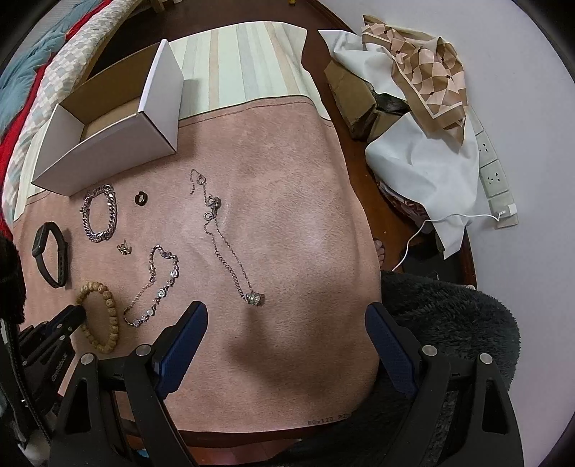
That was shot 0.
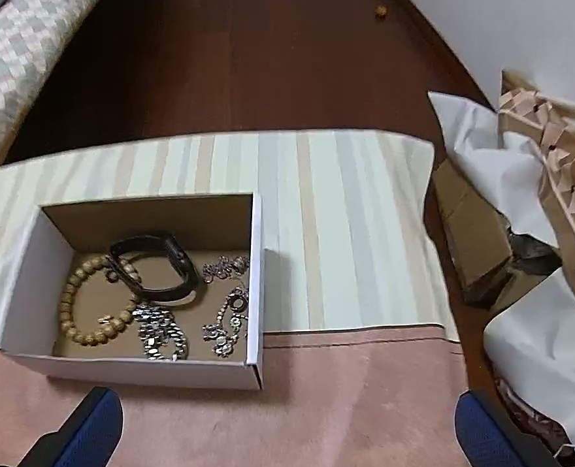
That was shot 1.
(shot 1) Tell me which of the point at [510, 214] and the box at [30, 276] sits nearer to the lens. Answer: box at [30, 276]
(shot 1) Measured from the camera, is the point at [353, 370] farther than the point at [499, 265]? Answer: No
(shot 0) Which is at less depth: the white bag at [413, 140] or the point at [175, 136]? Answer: point at [175, 136]
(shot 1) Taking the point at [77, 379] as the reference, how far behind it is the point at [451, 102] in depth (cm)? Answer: 56.7
